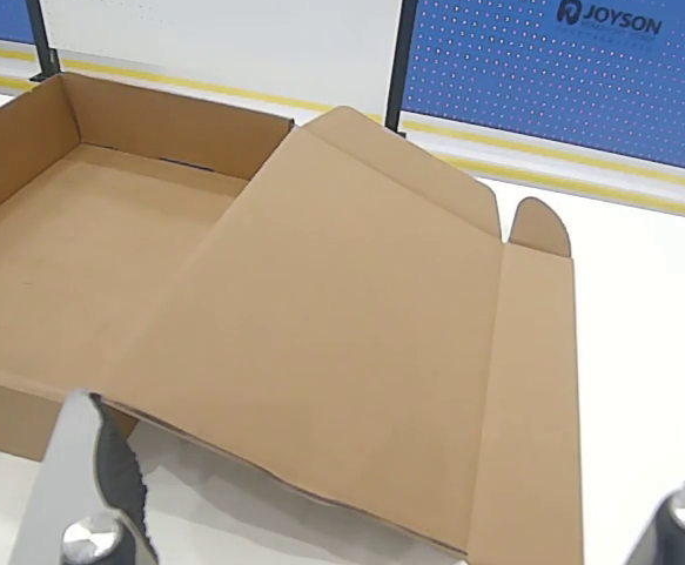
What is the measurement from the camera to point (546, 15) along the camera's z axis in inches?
85.40

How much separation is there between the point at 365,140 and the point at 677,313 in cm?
30.8

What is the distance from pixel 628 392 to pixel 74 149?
52.3 centimetres

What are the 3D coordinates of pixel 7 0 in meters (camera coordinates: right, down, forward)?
(-1.352, -1.138, 2.503)

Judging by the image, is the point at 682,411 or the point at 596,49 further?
the point at 596,49

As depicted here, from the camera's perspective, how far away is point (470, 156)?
7.892 feet

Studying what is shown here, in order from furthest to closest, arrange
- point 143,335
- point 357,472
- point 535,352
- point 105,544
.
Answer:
1. point 535,352
2. point 143,335
3. point 357,472
4. point 105,544

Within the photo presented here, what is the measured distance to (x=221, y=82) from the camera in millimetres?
2576

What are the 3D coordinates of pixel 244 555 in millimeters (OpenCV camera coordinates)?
(-50, 138, 274)

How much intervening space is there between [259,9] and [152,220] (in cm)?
214.5

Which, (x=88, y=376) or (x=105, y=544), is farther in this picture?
(x=88, y=376)

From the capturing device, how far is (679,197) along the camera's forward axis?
236.5 centimetres

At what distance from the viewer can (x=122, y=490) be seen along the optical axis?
0.10 meters

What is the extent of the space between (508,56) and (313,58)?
784 millimetres

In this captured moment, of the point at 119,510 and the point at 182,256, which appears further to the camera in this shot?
the point at 182,256

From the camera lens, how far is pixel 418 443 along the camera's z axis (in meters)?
0.30

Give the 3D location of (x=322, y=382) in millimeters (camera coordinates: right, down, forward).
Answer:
(-10, 55, 310)

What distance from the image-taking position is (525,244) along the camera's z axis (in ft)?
1.64

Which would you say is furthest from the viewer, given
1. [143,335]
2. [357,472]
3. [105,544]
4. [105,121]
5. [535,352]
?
[105,121]

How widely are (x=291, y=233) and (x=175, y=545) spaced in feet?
0.69

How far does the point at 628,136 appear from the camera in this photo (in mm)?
2367

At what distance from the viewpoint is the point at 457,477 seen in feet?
0.99

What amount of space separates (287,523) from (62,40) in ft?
9.18
